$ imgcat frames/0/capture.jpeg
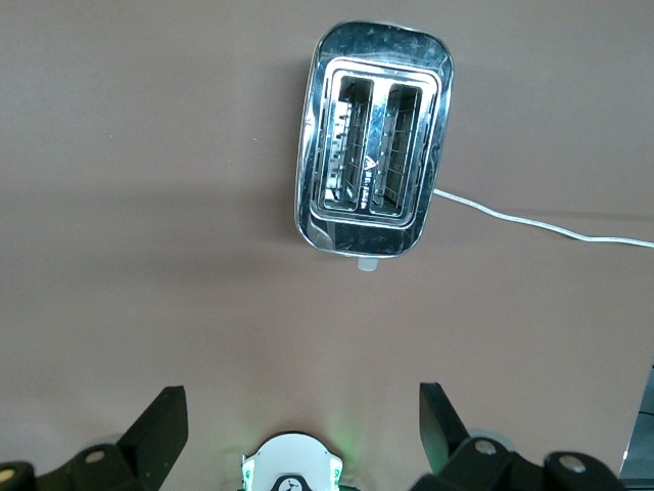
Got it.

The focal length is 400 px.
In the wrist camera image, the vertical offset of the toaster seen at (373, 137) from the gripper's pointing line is 145 millimetres up.
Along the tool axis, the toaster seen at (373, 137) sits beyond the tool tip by 274 millimetres.
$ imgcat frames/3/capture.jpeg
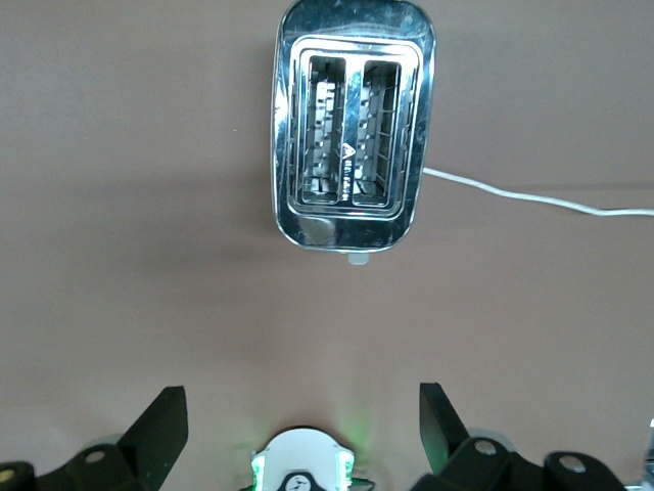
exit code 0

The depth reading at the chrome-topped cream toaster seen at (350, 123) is 379 millimetres.
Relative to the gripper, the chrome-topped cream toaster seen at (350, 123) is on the right.
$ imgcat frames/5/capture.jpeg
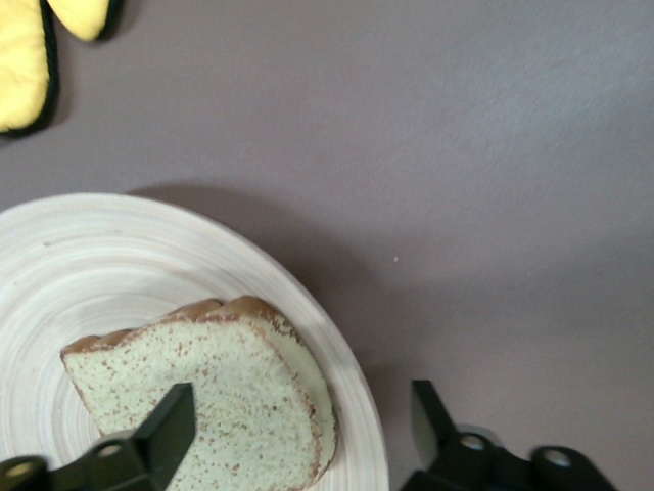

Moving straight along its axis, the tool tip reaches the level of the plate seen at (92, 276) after 55 millimetres.
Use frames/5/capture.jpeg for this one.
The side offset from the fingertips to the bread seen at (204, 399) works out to 50 millimetres to the left.
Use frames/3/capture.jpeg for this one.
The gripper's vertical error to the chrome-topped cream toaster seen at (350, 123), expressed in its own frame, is 152 millimetres up.
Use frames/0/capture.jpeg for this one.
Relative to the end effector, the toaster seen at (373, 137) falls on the right.
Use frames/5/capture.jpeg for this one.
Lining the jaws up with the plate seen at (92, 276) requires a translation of 117 millimetres to the left and 38 millimetres up.
